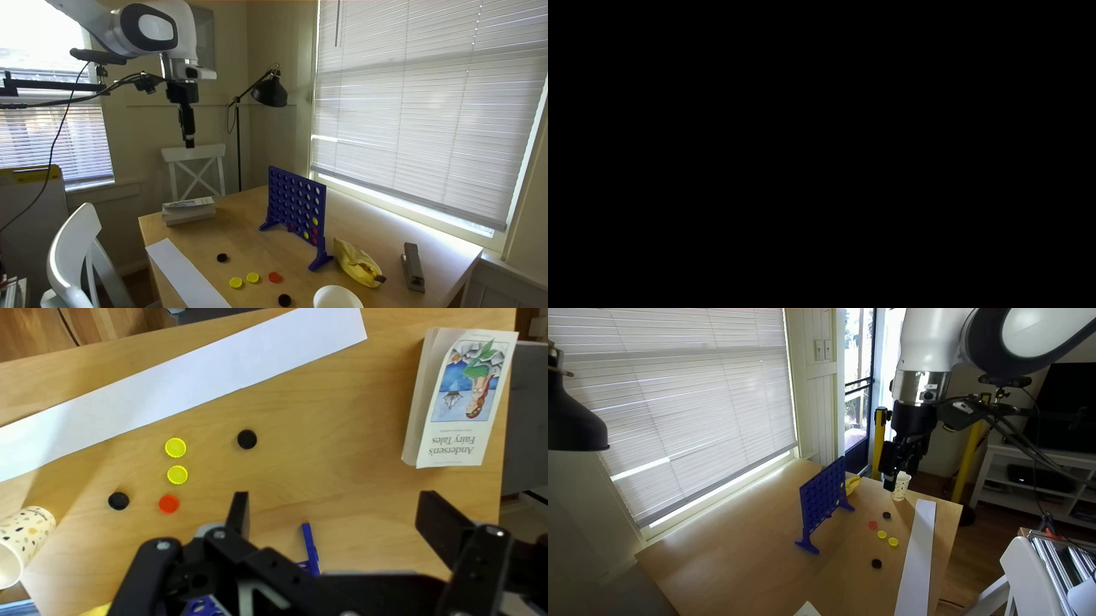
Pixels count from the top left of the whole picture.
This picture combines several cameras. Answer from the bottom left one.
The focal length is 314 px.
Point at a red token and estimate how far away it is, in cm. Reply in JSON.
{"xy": [169, 504], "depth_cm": 54.4}
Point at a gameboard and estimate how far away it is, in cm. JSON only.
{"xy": [311, 551], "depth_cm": 54.4}
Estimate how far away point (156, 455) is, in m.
0.51
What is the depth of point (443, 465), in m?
0.49
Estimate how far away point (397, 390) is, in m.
0.50
